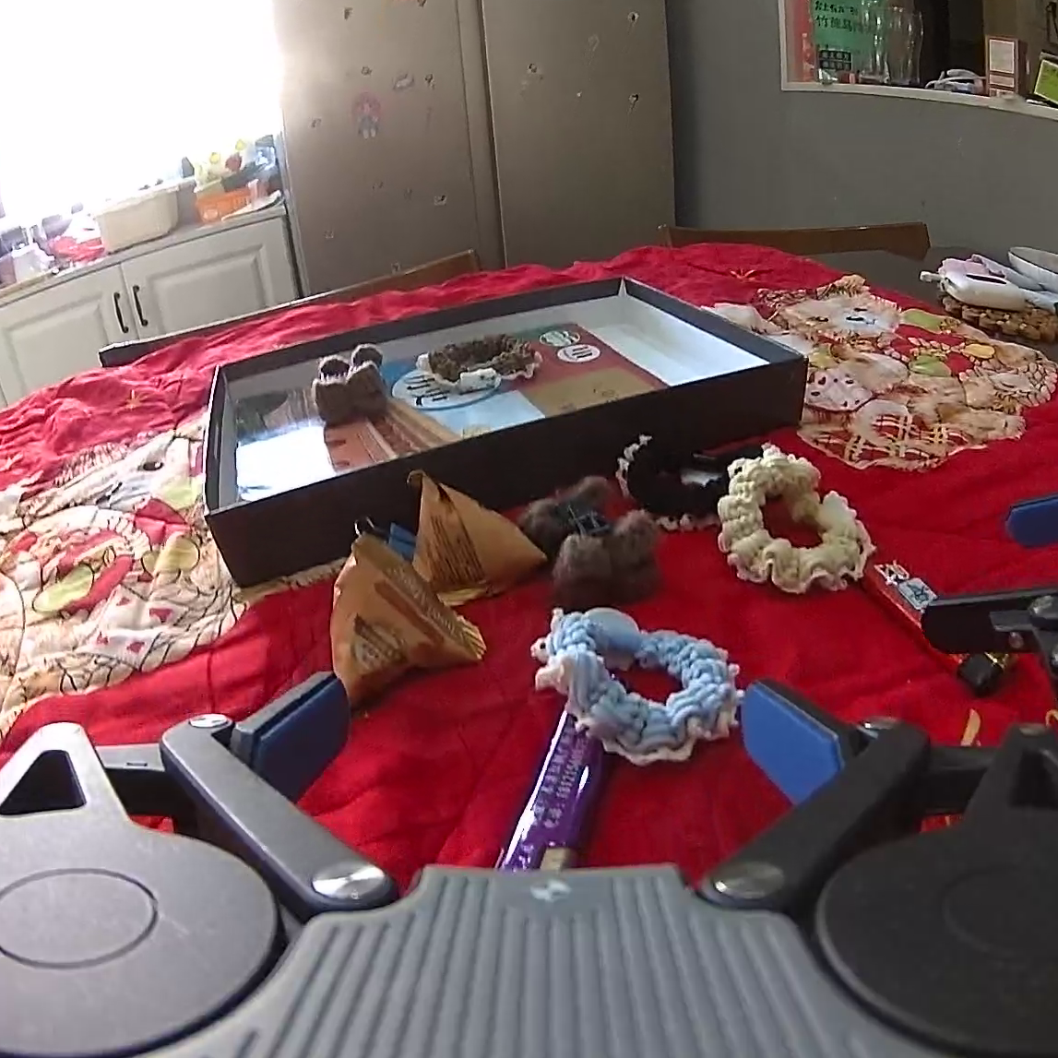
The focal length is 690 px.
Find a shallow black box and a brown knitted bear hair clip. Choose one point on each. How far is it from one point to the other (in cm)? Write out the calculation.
Shallow black box: at (285, 532), depth ≈ 28.3 cm
Brown knitted bear hair clip: at (603, 561), depth ≈ 25.6 cm
Difference across the image ≈ 13.5 cm
Depth difference = 28.3 - 25.6 = 2.7 cm
Straight-line distance = sqrt(difference across the image^2 + depth difference^2) = sqrt(13.5^2 + 2.7^2) = 13.8 cm
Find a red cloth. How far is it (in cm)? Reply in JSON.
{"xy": [419, 790], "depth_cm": 19.7}
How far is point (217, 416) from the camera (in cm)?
37.4
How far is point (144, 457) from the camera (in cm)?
40.0
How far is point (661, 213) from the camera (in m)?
1.59
